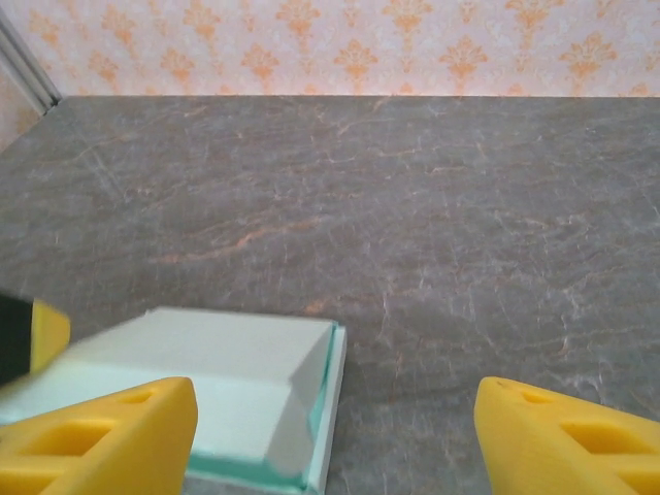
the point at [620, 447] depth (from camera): 0.068 m.
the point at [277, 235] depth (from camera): 0.408 m.
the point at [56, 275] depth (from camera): 0.414 m.
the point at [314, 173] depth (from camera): 0.464 m.
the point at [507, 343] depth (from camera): 0.302 m.
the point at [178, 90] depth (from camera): 0.656 m.
